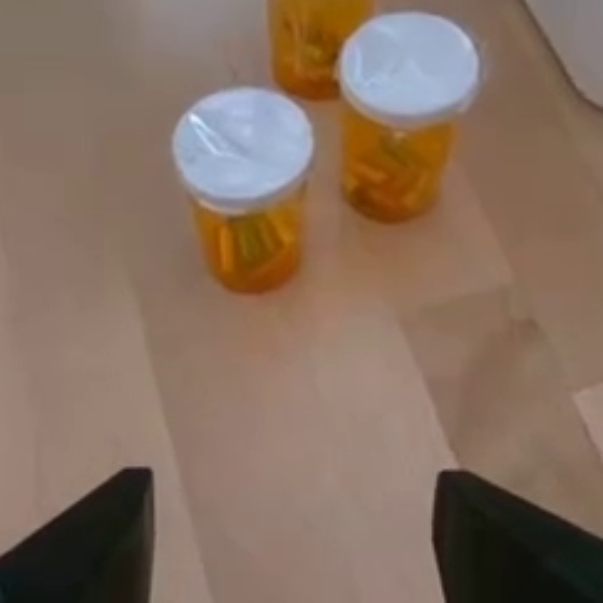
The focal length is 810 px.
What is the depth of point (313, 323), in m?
0.30
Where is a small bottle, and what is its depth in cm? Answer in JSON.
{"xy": [241, 135], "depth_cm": 25.5}
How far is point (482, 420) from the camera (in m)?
0.28
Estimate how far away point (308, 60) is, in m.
0.32
